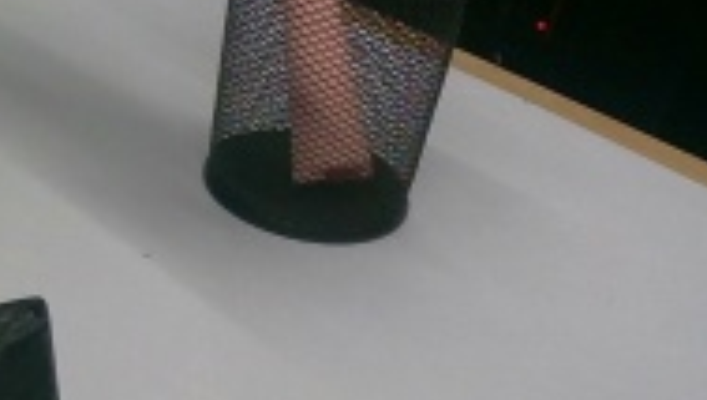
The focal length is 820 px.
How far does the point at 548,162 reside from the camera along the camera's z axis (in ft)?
1.35

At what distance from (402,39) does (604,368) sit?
0.418ft

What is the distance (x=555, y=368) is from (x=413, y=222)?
0.297ft

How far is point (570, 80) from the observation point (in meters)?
1.85

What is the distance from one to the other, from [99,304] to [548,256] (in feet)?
0.58

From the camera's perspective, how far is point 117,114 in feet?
1.17

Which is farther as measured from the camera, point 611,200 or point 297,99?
point 611,200

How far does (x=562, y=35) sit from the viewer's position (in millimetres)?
1857

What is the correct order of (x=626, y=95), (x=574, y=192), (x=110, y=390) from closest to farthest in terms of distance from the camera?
(x=110, y=390), (x=574, y=192), (x=626, y=95)

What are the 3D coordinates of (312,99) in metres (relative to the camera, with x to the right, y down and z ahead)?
(-0.014, -0.033, 0.275)

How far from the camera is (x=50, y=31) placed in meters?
0.42

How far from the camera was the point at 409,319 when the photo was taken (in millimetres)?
268

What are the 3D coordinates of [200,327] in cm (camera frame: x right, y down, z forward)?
(-4.6, 3.8, 24.2)

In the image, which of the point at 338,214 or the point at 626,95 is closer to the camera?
the point at 338,214

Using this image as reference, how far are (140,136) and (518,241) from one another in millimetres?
162

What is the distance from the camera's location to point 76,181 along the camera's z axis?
0.989ft

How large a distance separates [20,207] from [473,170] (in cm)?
20.1

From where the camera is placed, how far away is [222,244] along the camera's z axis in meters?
0.28

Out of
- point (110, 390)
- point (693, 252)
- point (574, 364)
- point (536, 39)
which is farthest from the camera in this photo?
point (536, 39)

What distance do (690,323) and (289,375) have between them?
6.42 inches

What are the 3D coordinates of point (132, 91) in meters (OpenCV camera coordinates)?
(-0.102, -0.049, 0.382)

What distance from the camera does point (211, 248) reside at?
28.0 cm

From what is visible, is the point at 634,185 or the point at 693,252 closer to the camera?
the point at 693,252
